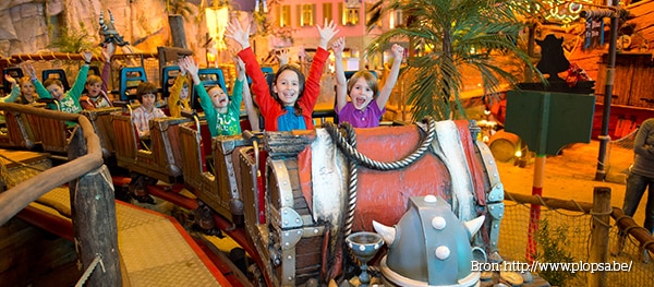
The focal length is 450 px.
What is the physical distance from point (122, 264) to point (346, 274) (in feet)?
6.73

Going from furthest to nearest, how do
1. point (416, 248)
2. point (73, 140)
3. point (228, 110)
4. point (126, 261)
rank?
point (228, 110), point (126, 261), point (73, 140), point (416, 248)

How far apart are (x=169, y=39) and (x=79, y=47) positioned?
8658 mm

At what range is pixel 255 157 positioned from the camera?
2.75 metres

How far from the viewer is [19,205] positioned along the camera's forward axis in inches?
57.5

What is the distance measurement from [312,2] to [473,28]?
24.4 metres

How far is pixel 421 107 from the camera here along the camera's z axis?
419 cm

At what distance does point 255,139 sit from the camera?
2.87m

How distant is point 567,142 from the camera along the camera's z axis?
344 cm

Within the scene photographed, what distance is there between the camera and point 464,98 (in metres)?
10.1

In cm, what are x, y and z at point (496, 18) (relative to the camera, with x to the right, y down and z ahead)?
(155, -114, 407)

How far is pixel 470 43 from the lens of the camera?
417 cm

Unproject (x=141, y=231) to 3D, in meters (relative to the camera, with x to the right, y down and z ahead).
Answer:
(-1.66, 0.79, 4.00)

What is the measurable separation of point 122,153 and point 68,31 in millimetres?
14519

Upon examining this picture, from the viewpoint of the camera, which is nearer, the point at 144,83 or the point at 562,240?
the point at 562,240

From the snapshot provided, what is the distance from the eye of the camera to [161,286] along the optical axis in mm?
3119

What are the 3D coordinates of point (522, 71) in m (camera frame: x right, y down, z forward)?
(2.00, -0.74, 4.57)

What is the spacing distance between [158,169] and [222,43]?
63.6 ft

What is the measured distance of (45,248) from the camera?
488 centimetres

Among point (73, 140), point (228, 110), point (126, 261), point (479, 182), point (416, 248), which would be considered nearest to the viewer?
point (416, 248)

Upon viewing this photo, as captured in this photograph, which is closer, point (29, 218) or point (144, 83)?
point (29, 218)

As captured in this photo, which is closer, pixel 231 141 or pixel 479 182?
pixel 479 182

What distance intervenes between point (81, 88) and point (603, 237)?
6.06m
